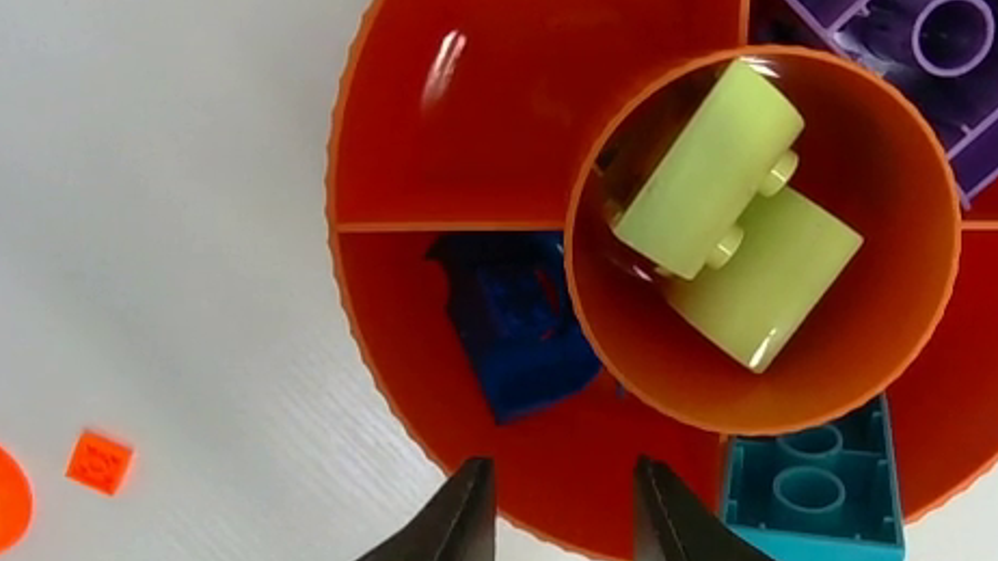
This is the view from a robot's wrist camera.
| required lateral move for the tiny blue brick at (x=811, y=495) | right |
